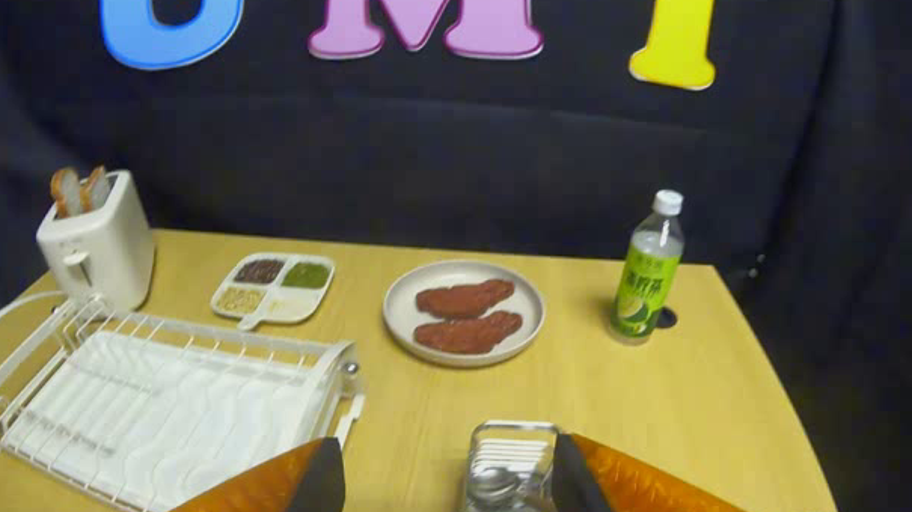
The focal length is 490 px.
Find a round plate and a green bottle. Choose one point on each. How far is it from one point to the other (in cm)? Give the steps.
Round plate: pixel (400, 313), depth ≈ 60.9 cm
Green bottle: pixel (648, 273), depth ≈ 52.2 cm
Difference in the image plane ≈ 29.1 cm
Depth difference = 60.9 - 52.2 = 8.7 cm
Distance = √(difference in the image plane² + depth difference²) = √(29.1² + 8.7²) = 30.4 cm
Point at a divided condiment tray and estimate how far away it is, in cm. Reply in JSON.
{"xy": [273, 288], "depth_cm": 63.7}
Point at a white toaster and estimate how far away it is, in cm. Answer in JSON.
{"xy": [98, 243], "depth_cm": 49.8}
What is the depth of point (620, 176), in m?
0.782
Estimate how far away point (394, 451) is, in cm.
42.8
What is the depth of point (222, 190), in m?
0.789
